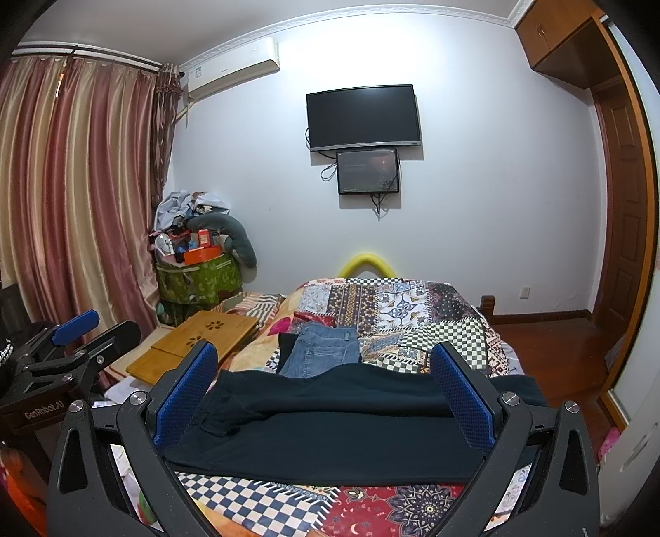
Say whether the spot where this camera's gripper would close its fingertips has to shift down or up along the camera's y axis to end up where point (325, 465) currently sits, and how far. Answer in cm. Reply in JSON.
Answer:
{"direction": "down", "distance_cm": 24.0}

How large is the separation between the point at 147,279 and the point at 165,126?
1338 mm

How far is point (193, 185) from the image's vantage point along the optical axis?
76.69 inches

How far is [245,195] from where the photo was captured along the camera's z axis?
185.5cm

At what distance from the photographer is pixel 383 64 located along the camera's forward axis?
4.239 ft

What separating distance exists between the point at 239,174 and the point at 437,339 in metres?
1.79

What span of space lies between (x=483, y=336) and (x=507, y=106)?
65.32 inches

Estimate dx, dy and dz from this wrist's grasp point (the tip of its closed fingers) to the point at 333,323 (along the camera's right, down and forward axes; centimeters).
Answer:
(4.0, 14.1, 79.3)

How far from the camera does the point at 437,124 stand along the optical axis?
135.3cm

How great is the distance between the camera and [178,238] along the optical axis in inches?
70.87

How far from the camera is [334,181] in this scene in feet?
5.46

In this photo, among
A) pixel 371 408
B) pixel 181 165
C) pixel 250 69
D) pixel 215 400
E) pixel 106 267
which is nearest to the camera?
pixel 371 408

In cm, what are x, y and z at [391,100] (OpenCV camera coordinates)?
(44.2, -111.5, 132.0)

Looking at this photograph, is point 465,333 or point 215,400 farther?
point 465,333

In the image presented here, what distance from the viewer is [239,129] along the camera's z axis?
5.602ft

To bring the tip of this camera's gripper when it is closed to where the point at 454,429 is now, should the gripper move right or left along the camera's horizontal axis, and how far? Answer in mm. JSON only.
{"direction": "right", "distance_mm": 230}

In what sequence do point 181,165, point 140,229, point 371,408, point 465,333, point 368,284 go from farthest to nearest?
point 181,165 > point 140,229 > point 368,284 > point 465,333 > point 371,408

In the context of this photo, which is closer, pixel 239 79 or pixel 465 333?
pixel 465 333

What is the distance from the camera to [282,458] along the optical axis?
313 millimetres

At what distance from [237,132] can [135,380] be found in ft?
5.97

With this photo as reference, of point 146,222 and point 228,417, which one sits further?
point 146,222

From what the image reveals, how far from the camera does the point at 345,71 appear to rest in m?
1.38

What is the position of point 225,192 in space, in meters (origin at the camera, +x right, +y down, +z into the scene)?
(-0.783, -0.659, 1.892)

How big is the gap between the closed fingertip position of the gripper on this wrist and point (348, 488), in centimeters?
27.4

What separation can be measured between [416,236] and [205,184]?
1.73 m

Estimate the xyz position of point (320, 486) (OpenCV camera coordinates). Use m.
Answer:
(-0.003, 0.280, 0.251)

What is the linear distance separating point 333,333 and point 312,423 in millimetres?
426
